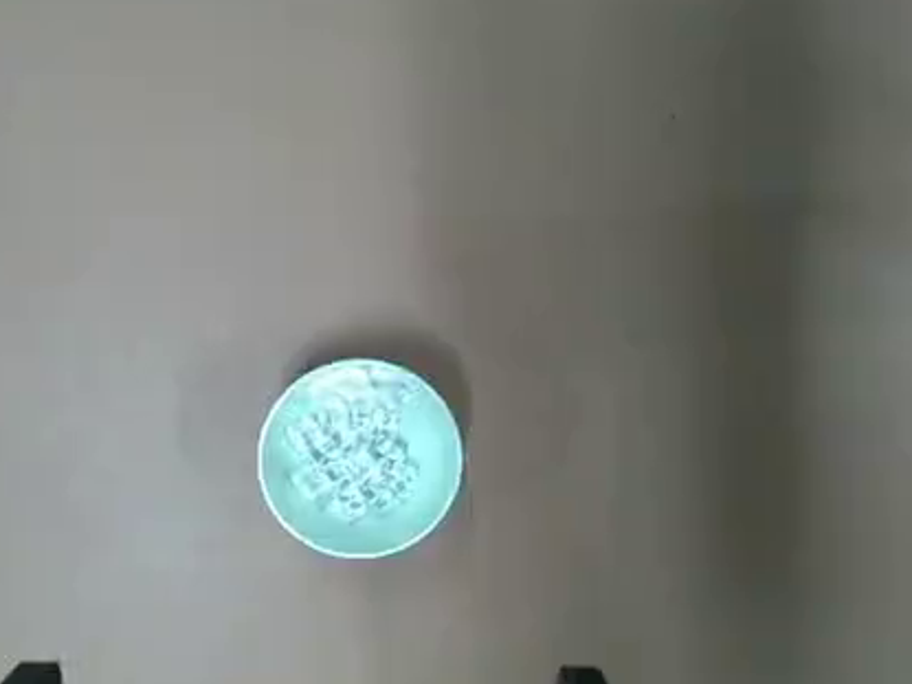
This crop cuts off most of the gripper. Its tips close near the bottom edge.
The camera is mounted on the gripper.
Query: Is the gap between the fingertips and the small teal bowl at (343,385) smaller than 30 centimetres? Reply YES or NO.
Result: NO
